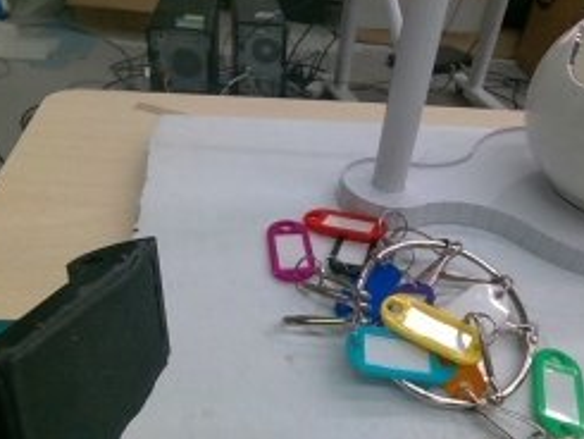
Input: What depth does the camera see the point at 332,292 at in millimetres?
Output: That's 242 millimetres.
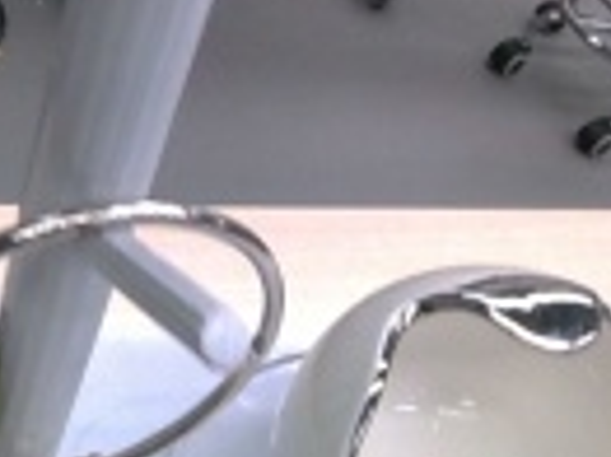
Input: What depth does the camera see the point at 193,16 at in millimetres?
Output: That's 139 millimetres.
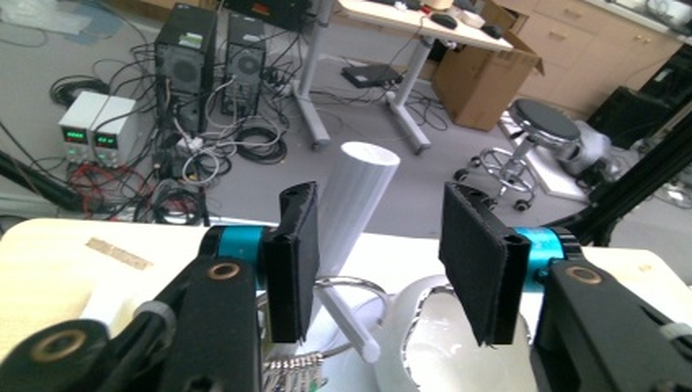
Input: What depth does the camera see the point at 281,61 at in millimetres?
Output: That's 2142 millimetres.
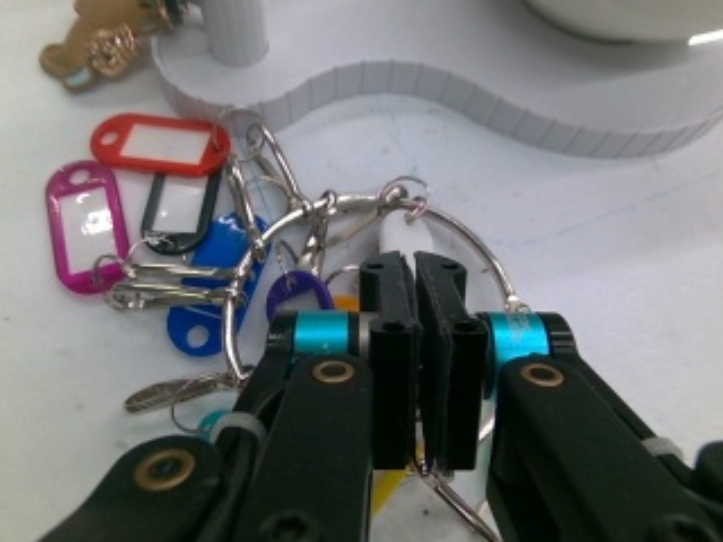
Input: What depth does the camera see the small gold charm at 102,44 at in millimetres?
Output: That's 170 millimetres.
